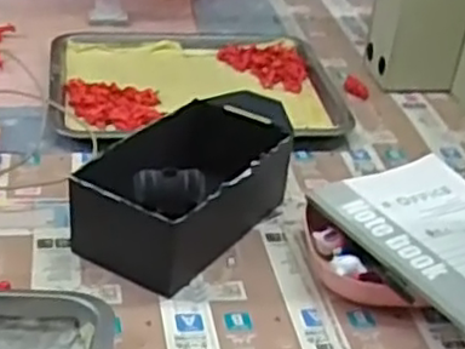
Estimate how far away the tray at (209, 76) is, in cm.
88.1
